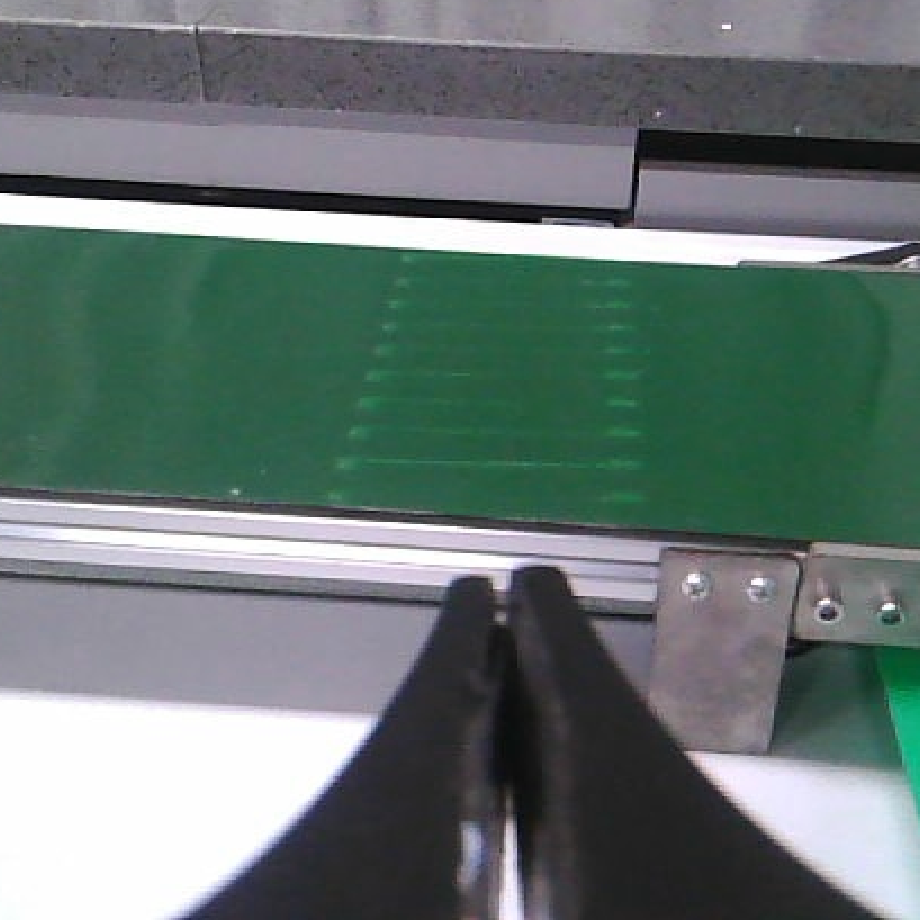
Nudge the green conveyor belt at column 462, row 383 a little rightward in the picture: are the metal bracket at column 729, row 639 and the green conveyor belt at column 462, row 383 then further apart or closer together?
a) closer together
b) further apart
a)
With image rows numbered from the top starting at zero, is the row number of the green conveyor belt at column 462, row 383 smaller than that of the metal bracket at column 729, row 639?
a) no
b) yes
b)
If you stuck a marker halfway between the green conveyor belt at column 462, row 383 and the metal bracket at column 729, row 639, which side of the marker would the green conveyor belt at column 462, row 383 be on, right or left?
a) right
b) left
b)
